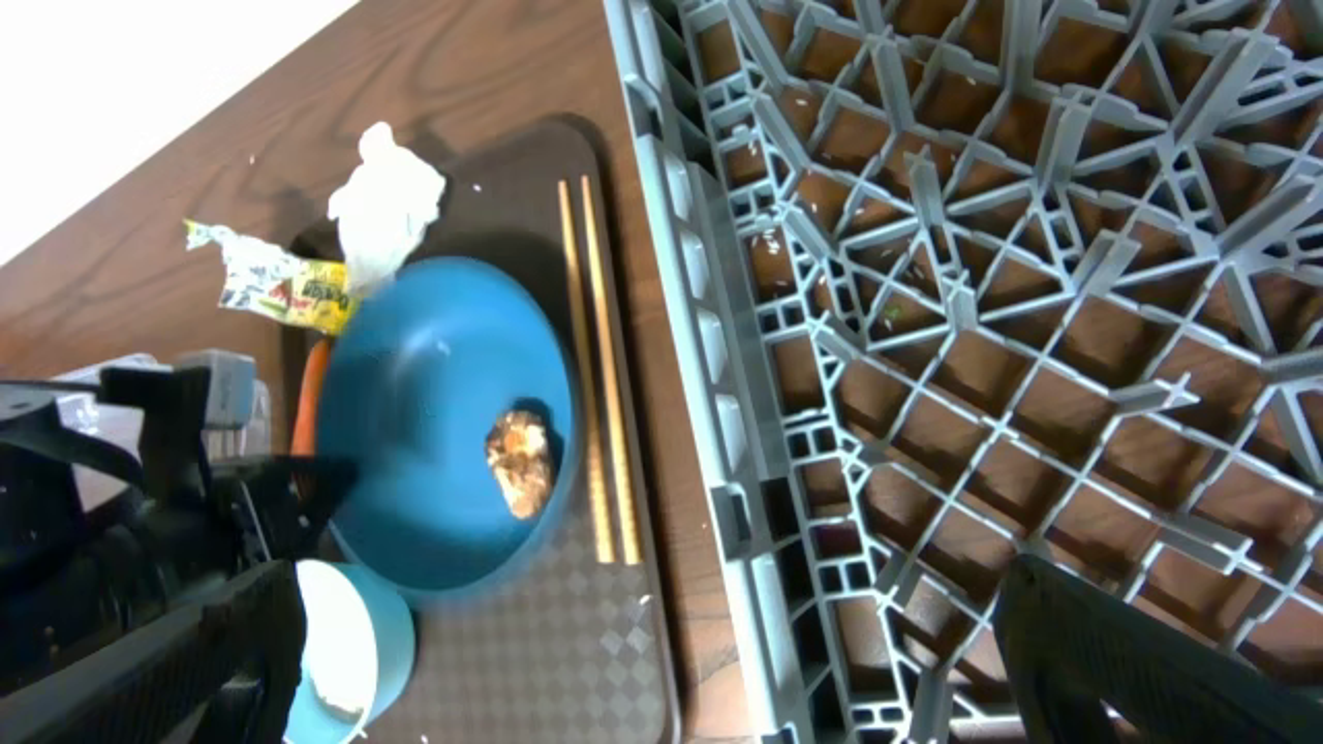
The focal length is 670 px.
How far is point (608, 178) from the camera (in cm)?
42.4
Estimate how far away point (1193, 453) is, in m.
0.281
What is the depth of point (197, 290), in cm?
60.6
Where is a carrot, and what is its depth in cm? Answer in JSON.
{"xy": [315, 370], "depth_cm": 49.2}
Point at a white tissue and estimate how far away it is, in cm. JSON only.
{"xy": [383, 205], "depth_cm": 47.4}
